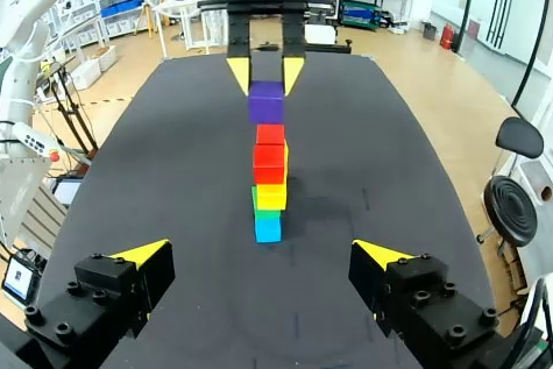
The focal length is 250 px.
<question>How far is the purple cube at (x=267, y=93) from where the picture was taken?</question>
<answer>about 215 millimetres</answer>
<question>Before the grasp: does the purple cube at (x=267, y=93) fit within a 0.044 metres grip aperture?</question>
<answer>yep</answer>
